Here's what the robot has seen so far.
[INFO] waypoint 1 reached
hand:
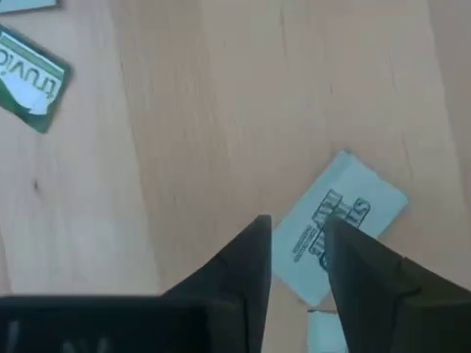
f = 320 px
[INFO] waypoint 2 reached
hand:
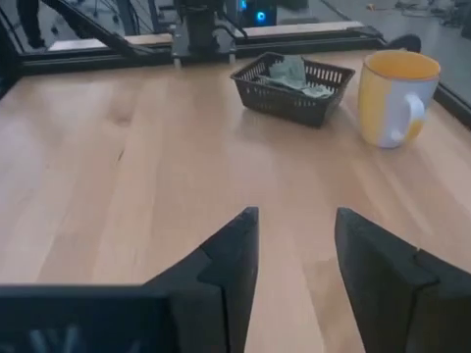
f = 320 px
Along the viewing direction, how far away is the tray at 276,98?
17.7 in.
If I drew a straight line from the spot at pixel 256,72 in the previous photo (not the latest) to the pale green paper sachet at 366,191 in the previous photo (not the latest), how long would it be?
2.8 in.
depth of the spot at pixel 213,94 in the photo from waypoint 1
5.9 in.
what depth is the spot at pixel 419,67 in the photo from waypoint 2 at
14.5 in.
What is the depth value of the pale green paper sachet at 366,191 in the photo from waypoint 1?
5.1 in.
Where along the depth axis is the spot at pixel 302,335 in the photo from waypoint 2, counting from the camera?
9.4 in.
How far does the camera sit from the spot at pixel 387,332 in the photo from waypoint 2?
2.6 in.
